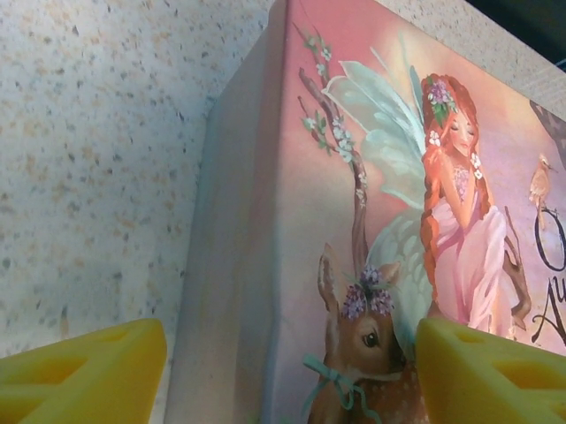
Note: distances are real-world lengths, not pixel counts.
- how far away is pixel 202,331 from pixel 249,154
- They're about 5.7 cm apart.
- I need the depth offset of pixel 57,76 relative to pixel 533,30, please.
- About -27.2 cm.
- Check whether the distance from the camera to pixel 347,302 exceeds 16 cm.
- No
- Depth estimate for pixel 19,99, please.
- I'd say 13.4 cm.
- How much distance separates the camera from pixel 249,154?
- 10.0 cm or so.
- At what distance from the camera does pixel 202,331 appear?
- About 10.8 cm.
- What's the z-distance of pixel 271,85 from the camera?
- Estimated at 9.5 cm.
